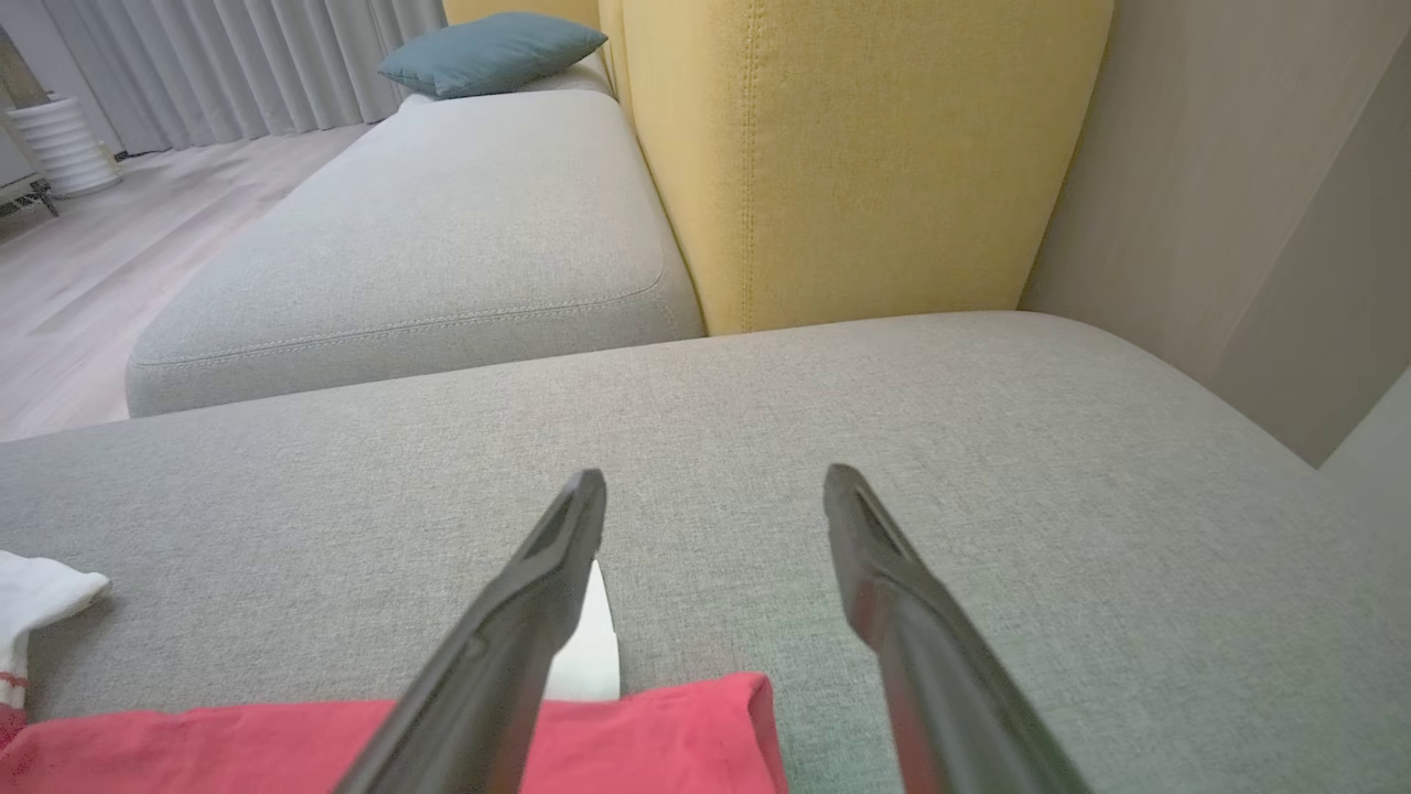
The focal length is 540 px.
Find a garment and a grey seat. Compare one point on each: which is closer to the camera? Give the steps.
Garment: pixel (684, 737), depth ≈ 16.7 cm
Grey seat: pixel (467, 249), depth ≈ 54.7 cm
Depths: 16.7 < 54.7
Answer: garment
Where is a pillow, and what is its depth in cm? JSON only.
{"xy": [472, 58], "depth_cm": 129.1}
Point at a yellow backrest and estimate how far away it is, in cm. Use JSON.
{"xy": [860, 125], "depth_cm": 39.4}
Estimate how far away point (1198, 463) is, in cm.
26.9
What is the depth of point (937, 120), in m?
0.40
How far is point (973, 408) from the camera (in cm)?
30.3
